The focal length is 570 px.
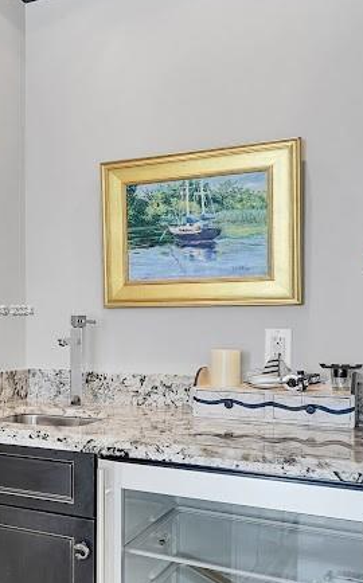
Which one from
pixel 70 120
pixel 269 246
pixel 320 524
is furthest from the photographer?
pixel 70 120

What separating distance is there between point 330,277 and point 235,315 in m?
0.36

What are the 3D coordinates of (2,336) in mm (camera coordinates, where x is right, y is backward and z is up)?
(-702, -2240, -178)

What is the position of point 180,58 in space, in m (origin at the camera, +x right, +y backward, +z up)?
(0.00, -2.17, 0.87)

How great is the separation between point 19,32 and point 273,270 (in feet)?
4.81

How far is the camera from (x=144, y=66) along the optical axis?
2228 millimetres

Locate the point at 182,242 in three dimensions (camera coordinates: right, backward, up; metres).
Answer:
(0.00, -2.13, 0.18)

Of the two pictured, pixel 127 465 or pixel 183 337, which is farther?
pixel 183 337

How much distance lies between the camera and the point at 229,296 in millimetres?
2034

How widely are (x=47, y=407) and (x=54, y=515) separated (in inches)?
23.7

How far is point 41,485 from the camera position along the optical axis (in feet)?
5.36

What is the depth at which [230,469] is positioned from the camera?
144cm

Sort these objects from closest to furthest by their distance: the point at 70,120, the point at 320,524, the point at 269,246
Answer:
the point at 320,524, the point at 269,246, the point at 70,120

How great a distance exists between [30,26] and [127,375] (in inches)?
59.5

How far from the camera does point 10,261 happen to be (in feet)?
7.54

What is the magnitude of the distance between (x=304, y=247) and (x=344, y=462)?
2.76 feet

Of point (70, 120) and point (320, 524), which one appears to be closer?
point (320, 524)

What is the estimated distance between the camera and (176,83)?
2.17 meters

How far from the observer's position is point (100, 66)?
2.31 metres

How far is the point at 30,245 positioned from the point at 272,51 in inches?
47.3

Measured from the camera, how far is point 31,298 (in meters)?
2.37

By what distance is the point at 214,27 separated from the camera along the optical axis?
2.12 meters
